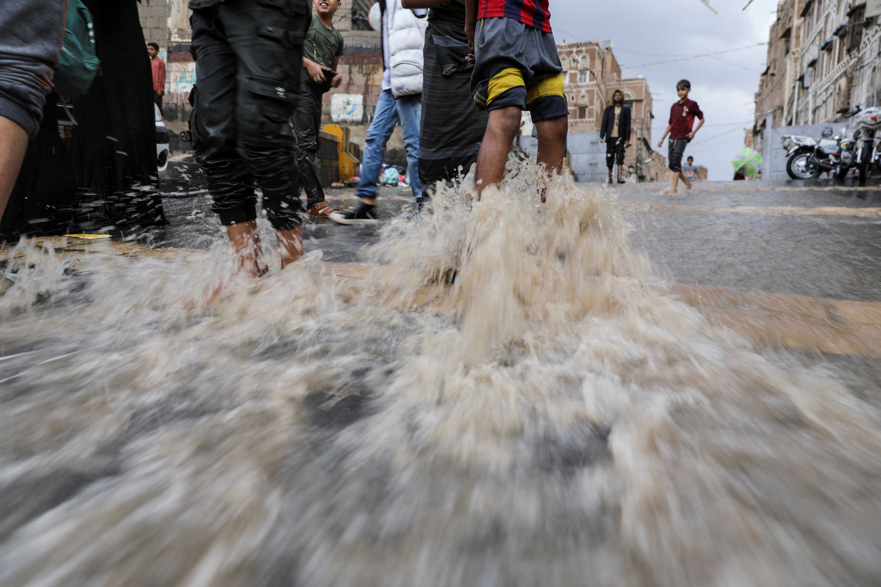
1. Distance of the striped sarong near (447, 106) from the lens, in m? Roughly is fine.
Roughly 3.2 meters from the viewpoint.
